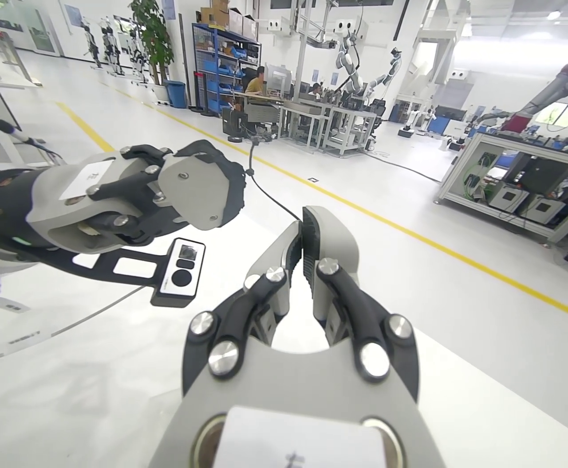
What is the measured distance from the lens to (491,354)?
3.489 ft

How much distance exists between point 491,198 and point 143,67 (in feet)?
28.974

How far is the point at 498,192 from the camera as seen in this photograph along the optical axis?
92.06 inches

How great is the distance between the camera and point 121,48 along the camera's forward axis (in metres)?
5.823

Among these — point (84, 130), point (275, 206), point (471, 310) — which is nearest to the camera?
point (471, 310)

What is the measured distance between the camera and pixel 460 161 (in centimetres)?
244.7

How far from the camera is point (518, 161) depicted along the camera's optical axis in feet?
7.824

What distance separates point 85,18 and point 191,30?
3650mm

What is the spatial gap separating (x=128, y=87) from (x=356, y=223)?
7.256 m

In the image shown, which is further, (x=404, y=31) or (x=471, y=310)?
(x=404, y=31)

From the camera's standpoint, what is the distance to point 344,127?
3882mm

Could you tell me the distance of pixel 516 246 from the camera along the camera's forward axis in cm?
209.0

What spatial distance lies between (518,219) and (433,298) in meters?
1.894

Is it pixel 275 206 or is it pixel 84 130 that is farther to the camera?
pixel 84 130

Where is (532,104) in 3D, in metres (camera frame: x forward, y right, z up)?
(2.196, 2.584, 1.278)

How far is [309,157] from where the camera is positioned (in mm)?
3460

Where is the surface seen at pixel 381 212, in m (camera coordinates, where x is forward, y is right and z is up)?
(2.237, 0.910, 0.067)
